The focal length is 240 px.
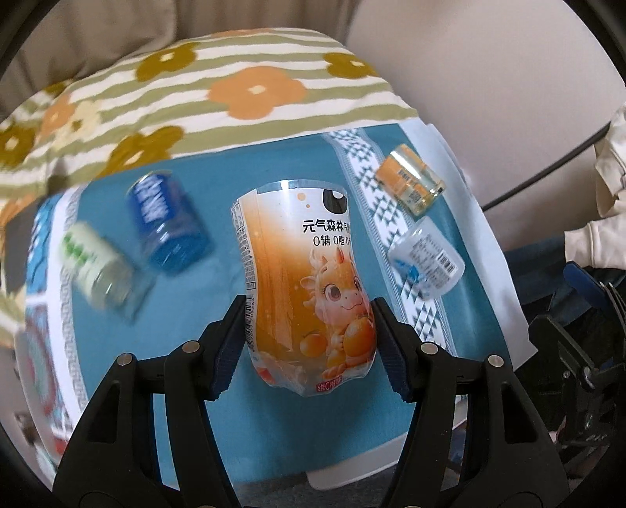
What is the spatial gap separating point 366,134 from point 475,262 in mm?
253

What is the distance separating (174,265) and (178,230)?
4.8 cm

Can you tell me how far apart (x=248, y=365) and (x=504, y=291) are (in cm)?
30.3

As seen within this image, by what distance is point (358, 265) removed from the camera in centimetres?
26.3

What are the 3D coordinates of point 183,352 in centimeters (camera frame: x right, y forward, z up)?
(-4.3, 6.7, -3.8)

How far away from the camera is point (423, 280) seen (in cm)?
22.7

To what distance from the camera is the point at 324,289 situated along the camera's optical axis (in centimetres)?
8.5

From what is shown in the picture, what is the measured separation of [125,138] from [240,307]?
692mm

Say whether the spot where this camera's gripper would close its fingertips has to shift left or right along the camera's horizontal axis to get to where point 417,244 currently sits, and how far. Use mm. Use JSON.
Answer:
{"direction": "right", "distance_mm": 106}

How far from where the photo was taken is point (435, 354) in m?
0.067

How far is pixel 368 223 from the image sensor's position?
0.285 meters

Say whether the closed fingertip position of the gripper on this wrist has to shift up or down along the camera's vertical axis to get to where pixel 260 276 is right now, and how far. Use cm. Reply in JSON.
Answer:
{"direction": "up", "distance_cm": 2.1}

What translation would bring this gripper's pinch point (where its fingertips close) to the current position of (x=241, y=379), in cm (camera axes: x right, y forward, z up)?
(-6.7, 6.8, -9.9)

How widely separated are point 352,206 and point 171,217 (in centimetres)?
20.3

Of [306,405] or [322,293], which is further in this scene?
[306,405]

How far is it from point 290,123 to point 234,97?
19.7cm

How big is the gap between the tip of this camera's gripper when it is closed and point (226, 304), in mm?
128

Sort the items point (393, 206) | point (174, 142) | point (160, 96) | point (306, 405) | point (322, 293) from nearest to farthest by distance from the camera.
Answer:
1. point (322, 293)
2. point (306, 405)
3. point (393, 206)
4. point (174, 142)
5. point (160, 96)

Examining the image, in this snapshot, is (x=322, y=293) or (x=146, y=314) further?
(x=146, y=314)

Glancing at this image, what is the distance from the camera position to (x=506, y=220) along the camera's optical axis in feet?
1.937

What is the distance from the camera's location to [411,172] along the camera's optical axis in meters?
0.262

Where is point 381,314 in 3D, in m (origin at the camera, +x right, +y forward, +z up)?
(0.030, 0.096, -0.031)

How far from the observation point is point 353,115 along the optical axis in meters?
0.595

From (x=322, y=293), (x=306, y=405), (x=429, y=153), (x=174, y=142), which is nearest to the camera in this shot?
(x=322, y=293)

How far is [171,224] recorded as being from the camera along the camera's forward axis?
0.183 m

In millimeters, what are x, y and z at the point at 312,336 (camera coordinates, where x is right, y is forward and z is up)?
(1, 80, -34)

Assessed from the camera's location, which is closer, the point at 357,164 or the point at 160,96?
the point at 357,164
